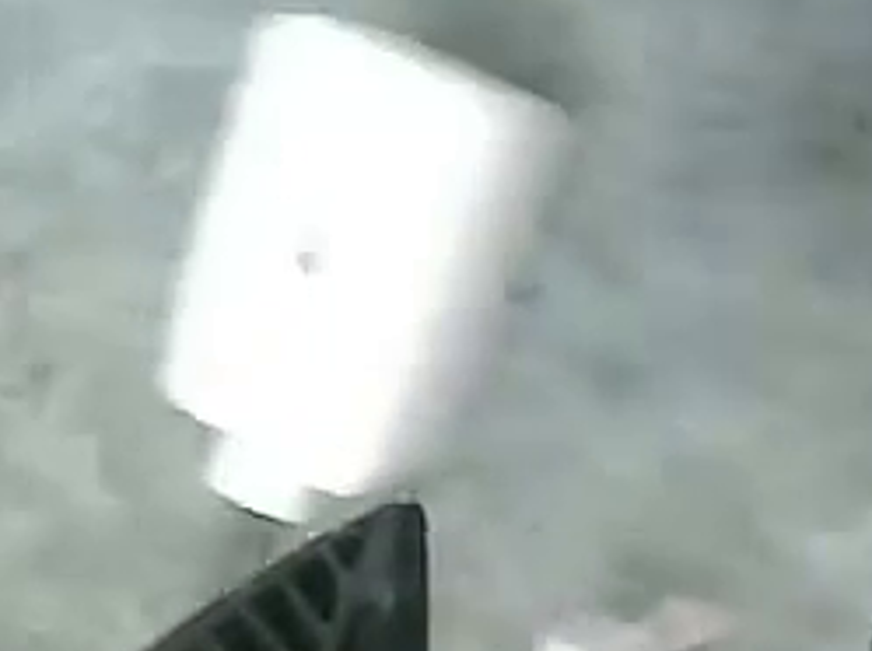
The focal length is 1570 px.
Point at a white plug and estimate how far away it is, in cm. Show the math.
Location: (379, 176)
Opposite edges: (192, 231), (488, 329)
Size in the image = sqrt((488 - 192)^2 + (329 - 231)^2) = 312 px
Actual size ≈ 3.6 cm
Depth = focal length * actual size / size in the image = 1570 * 3.6 / 312 = 18.1 cm
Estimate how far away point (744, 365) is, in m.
0.185
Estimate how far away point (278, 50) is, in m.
0.180
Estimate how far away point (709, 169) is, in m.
0.189
